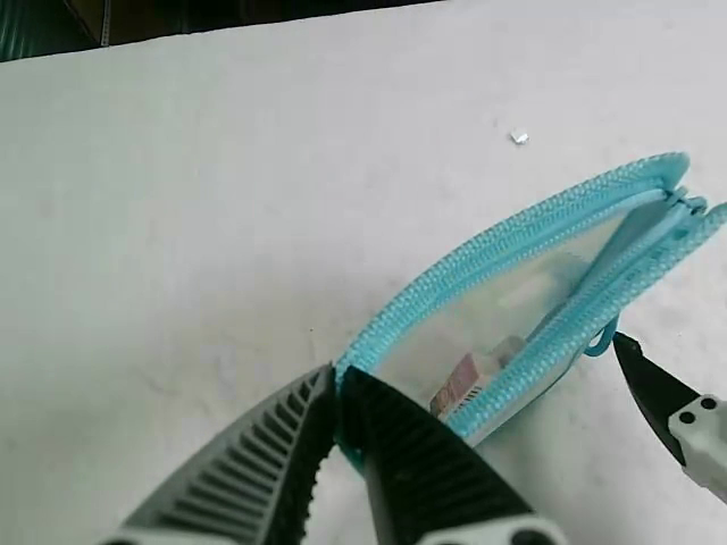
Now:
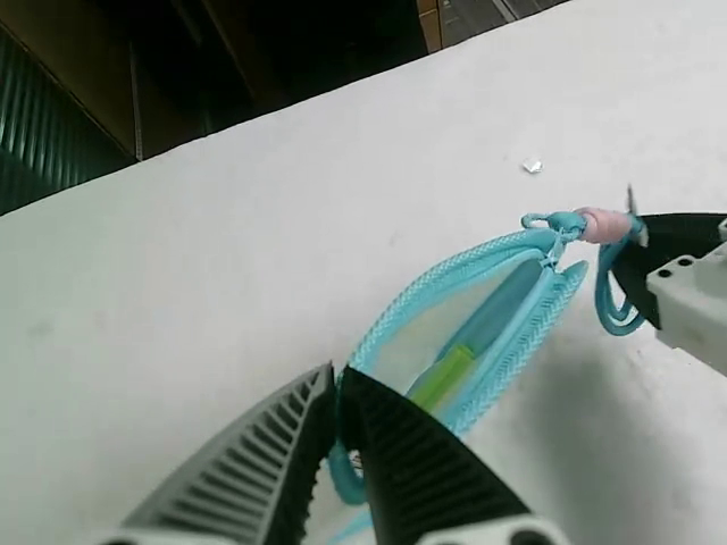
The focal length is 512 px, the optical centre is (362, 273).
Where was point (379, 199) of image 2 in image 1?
[362, 140]
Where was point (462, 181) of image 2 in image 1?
[448, 139]
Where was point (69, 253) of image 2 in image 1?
[19, 133]
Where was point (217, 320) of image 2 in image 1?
[173, 233]
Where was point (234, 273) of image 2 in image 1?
[198, 187]
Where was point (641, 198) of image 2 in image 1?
hidden
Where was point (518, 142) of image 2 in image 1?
[509, 111]
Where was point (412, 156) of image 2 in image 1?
[403, 103]
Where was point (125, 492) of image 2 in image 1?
[51, 389]
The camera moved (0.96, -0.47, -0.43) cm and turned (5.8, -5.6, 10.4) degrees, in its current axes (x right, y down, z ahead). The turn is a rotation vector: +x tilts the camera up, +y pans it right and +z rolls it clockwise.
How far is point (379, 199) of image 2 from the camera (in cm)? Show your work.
Match in image 1: (362, 140)
Lens distortion: small
Without the rotation = (362, 140) rotated by (-5.8, 5.6, -10.4) degrees = (392, 191)
Shift in x = 392 − 379 = 13 px
Pixels from centre = 392 − 362 = 30 px
Depth = (focal length × move right − pixels from centre × move ahead) ÷ shift = (512 × 0.96 − 30 × (-0.43)) ÷ 13 = (491.52 − (-12.9)) ÷ 13 = 504.42 ÷ 13 = 38.8 cm
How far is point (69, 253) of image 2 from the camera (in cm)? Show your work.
Match in image 1: (19, 133)
Lens distortion: small
Without the rotation = (19, 133) rotated by (-5.8, 5.6, -10.4) degrees = (78, 248)
Shift in x = 78 − 69 = 9 px, too small to triangulate
Estimated depth ≈ 43.2 cm
